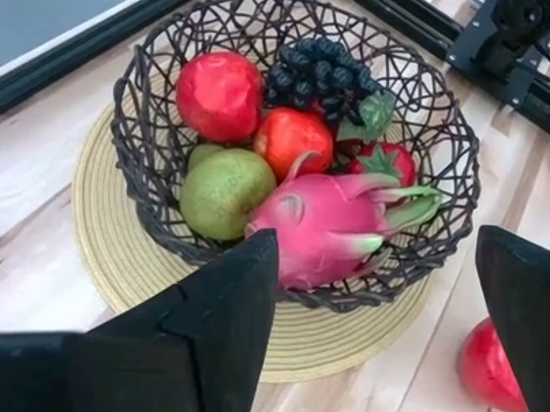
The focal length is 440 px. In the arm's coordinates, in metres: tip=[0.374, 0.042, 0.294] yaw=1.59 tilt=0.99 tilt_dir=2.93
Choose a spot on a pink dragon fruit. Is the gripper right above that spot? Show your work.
Pink dragon fruit: pixel (321, 217)
Where the gripper would land: (225, 402)
Error right in the image ≈ 0.039 m
Error up in the image ≈ 0.107 m
Image right, in the arm's axes = (cos(yaw), sin(yaw)) = (cos(1.59), sin(1.59)) = (-0.019, 1.000)
Image up, in the arm's axes = (-sin(yaw), cos(yaw)) = (-1.000, -0.019)
Move = error right * image right + error up * image up = 0.039 * (-0.019, 1.000) + 0.107 * (-1.000, -0.019) = (-0.108, 0.037) m
New position = tip + move = (0.374, 0.042) + (-0.108, 0.037) = (0.266, 0.079) m
Distance to move = sqrt((-0.108)^2 + 0.037^2) = 0.114 m
Lined up (within 0.02 m)? 0.114 >= 0.02, so no
